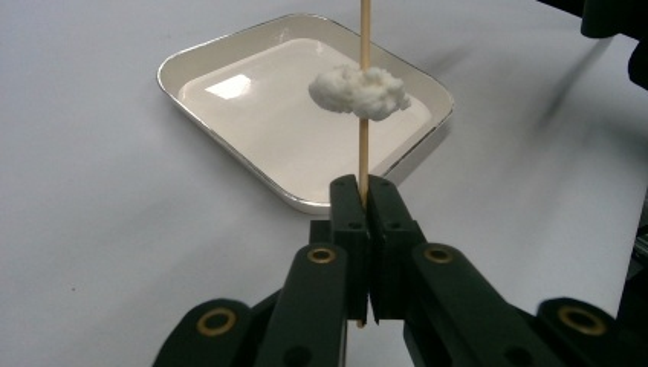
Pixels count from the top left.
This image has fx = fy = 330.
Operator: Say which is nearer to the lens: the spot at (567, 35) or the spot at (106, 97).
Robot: The spot at (106, 97)
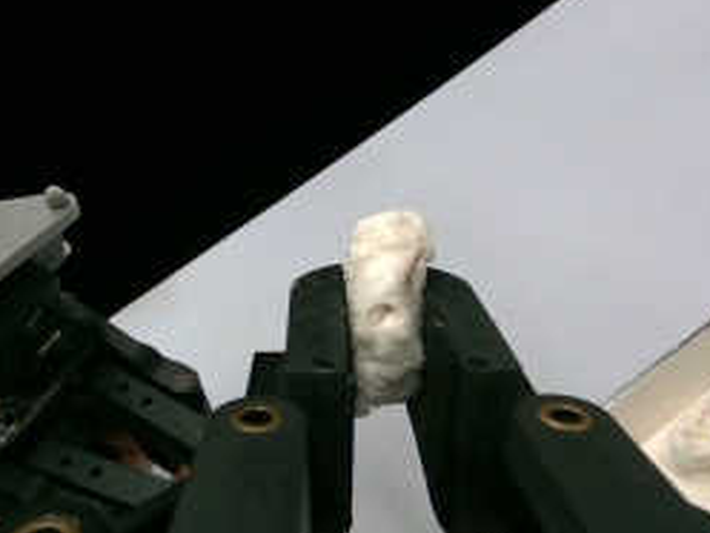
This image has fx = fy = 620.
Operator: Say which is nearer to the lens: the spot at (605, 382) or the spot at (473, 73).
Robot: The spot at (605, 382)
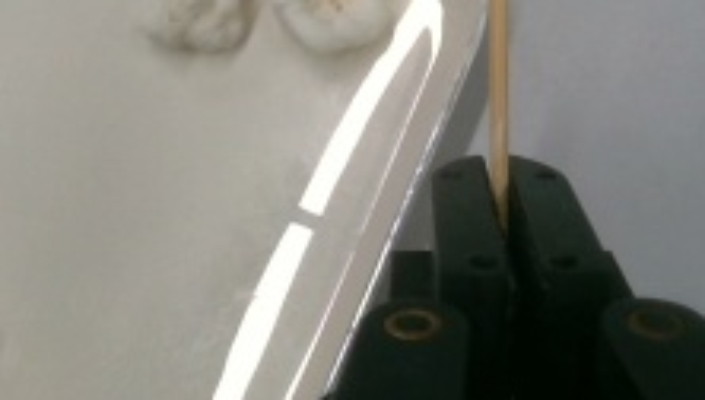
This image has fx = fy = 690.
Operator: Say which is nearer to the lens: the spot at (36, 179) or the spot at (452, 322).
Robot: The spot at (452, 322)
